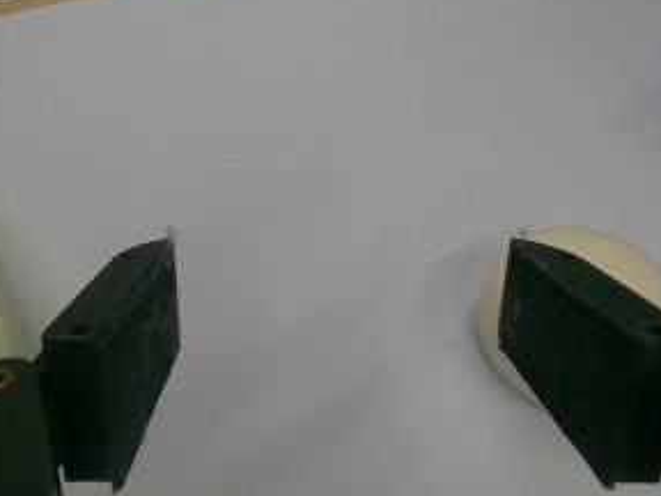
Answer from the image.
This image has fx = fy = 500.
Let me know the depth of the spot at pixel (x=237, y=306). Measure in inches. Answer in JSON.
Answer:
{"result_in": 7.7}
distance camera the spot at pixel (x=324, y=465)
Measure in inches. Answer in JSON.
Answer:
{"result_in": 6.4}
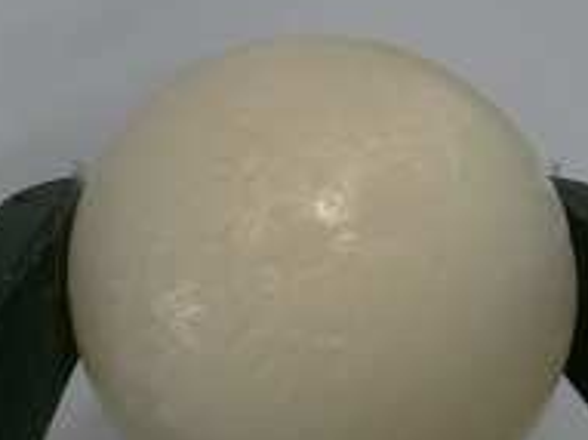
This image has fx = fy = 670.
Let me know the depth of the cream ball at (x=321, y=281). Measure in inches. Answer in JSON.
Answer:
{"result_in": 2.8}
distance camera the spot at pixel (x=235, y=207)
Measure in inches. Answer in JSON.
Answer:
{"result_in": 2.9}
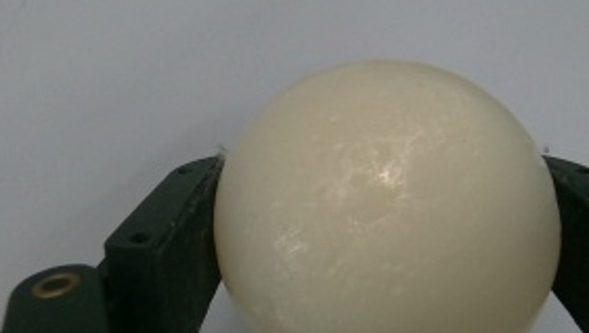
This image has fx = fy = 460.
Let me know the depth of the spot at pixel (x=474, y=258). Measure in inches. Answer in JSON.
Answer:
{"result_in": 2.7}
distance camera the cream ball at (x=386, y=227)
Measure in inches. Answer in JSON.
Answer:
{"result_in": 2.8}
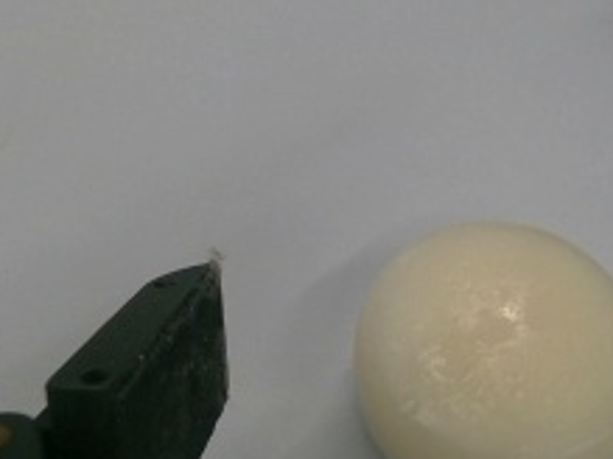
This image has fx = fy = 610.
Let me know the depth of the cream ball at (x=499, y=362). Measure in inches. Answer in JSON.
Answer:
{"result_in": 4.7}
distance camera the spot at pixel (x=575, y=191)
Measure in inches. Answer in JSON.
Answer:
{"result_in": 7.6}
